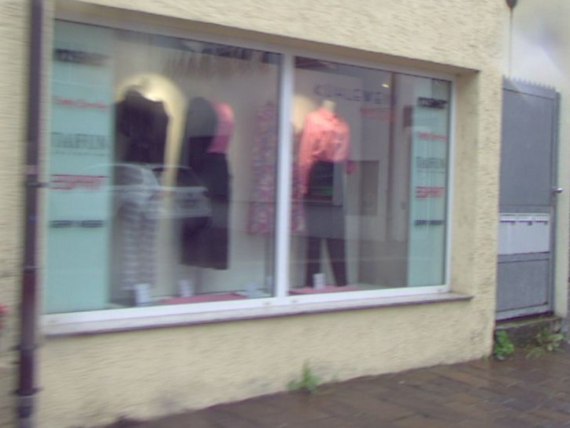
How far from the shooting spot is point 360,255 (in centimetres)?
729

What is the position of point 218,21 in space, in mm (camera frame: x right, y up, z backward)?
(-421, 1166, -4885)

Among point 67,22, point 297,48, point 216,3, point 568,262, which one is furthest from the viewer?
point 568,262

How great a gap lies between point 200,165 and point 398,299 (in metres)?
1.76

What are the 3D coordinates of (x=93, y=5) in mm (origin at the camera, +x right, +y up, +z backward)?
(-1106, 1153, -4399)

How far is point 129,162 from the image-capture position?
17.2 feet

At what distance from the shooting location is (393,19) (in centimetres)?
581

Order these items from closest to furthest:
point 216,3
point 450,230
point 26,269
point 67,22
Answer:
point 26,269, point 67,22, point 216,3, point 450,230

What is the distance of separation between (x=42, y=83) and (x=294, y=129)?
1.92 m

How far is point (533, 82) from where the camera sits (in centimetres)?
718

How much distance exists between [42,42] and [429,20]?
3182mm

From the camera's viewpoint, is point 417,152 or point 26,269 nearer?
point 26,269

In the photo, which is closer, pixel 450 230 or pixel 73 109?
pixel 73 109

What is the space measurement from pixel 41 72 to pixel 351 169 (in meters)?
3.32

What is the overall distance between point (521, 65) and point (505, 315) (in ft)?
8.01

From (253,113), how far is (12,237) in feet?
8.47

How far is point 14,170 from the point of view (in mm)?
4077

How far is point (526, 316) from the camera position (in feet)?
23.9

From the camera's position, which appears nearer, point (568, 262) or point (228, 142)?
point (228, 142)

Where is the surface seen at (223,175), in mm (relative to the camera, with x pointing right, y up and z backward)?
(-449, 269, -5660)

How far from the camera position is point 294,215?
610cm

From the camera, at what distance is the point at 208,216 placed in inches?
220

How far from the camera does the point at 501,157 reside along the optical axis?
6673mm
